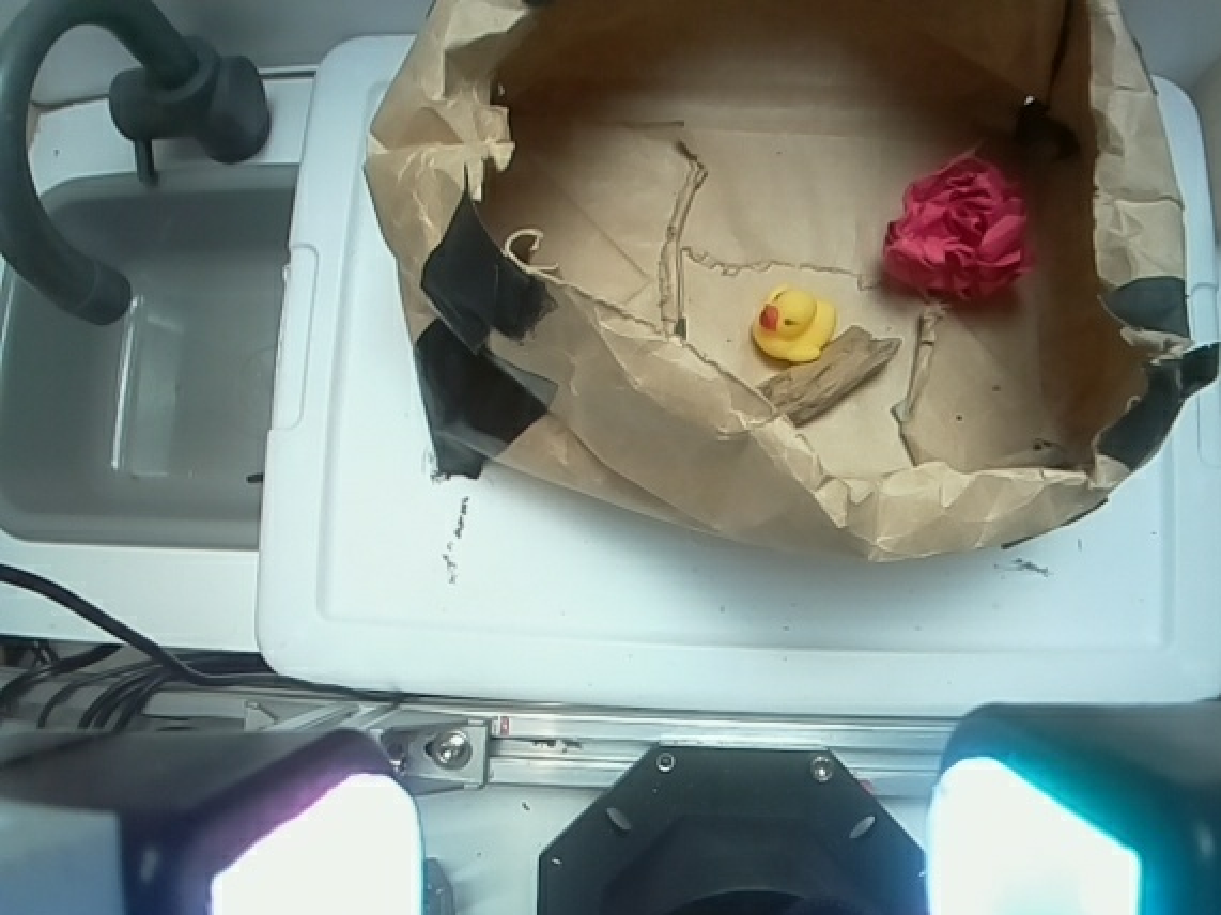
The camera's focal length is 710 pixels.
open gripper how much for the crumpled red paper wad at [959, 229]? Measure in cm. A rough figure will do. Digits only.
5

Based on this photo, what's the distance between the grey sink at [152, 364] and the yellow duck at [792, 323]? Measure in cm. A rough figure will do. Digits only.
29

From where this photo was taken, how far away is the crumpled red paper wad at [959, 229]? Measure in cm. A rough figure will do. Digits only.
27

